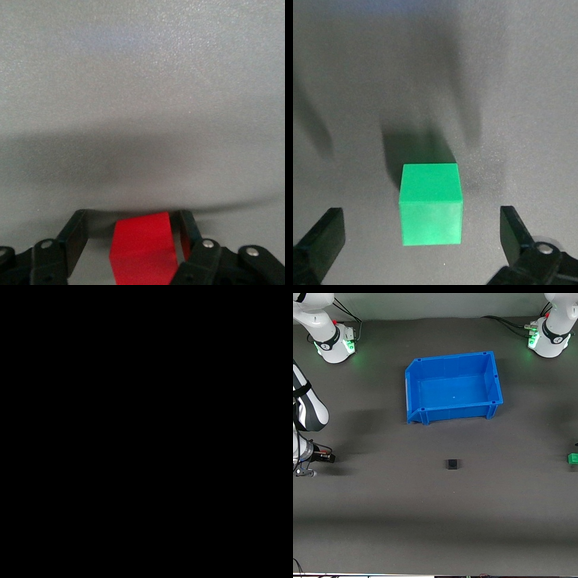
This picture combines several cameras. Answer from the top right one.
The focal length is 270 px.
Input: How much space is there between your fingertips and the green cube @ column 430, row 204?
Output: About 1.2 in.
